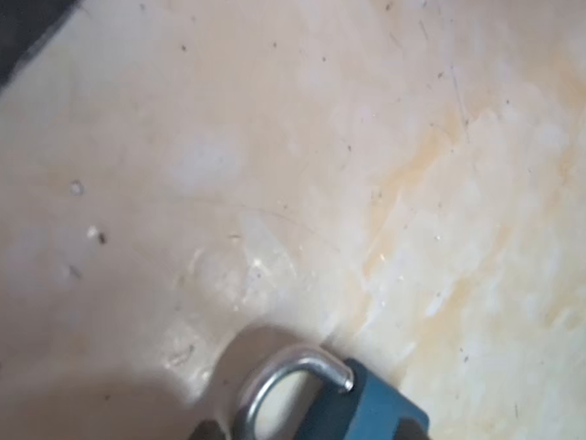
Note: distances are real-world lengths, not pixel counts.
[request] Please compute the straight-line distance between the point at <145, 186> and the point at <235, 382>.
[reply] about 4.9 centimeters
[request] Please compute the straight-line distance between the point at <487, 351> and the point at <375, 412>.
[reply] about 7.5 centimeters
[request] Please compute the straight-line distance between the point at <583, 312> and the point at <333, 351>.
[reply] about 15.9 centimeters
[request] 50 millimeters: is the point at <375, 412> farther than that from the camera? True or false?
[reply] true
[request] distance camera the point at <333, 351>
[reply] about 12.4 centimeters
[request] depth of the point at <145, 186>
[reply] about 8.9 centimeters
